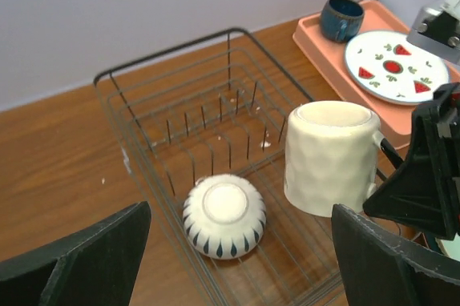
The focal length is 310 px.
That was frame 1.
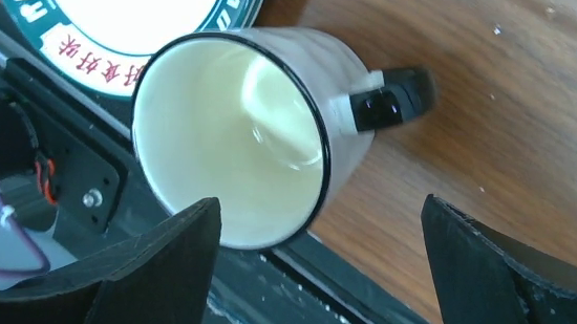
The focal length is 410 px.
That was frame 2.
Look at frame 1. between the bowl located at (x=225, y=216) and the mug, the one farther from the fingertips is the bowl.
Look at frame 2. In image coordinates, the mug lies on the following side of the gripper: left.
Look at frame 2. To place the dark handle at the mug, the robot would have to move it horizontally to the left in the image.
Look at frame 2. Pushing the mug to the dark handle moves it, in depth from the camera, closer
